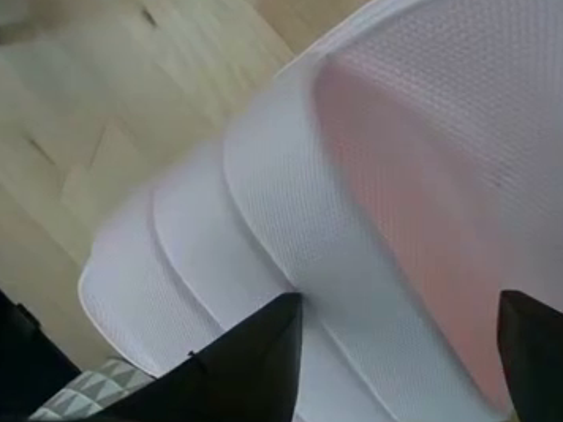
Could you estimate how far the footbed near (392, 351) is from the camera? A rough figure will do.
The distance from the camera to the footbed near (392, 351) is 0.12 meters.
